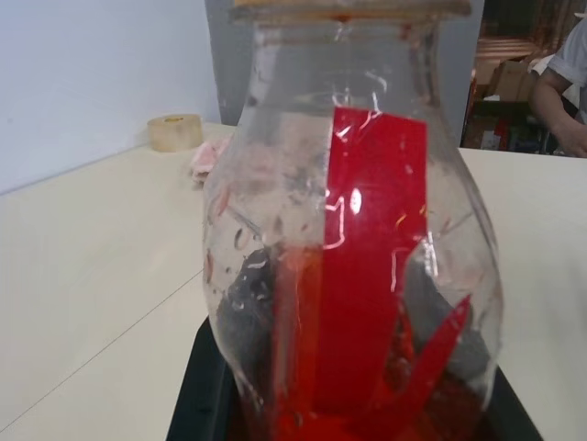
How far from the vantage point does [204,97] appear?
802 mm

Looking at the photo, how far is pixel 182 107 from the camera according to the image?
2.486 feet

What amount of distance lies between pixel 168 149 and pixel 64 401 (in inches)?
19.60

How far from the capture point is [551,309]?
266 millimetres

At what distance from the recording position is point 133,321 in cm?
27.8

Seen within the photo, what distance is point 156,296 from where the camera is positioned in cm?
30.3

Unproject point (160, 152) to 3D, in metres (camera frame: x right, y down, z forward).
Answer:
(-0.239, -0.126, 0.653)

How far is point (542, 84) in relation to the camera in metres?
0.930

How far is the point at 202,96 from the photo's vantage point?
79.5 cm

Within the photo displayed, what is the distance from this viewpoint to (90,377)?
235 mm

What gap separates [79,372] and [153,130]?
0.496 m

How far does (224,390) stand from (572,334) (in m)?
0.280

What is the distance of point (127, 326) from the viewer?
0.272 meters

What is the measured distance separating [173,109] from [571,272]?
707 mm

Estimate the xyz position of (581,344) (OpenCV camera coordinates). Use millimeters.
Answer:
(195, 84, 240)

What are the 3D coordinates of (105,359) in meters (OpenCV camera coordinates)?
(-0.129, 0.095, 0.246)
